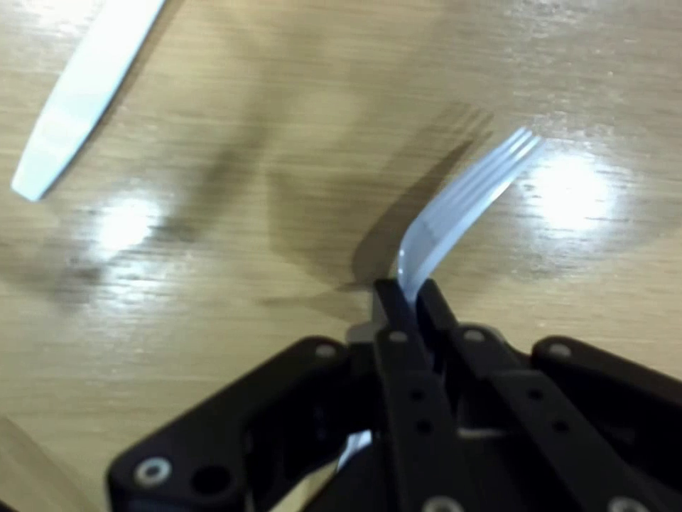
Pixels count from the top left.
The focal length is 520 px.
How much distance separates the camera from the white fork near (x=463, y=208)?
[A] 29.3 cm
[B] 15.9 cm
B
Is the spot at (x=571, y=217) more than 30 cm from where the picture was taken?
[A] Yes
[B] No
B
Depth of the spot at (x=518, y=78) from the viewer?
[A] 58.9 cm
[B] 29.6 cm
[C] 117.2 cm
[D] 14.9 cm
D
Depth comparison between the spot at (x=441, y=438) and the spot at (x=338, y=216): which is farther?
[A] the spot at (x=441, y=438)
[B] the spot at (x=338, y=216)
B
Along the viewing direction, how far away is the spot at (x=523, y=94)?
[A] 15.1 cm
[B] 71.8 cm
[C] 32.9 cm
A
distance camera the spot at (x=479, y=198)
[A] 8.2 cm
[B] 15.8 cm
B
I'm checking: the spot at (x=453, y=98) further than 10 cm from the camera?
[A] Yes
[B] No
A
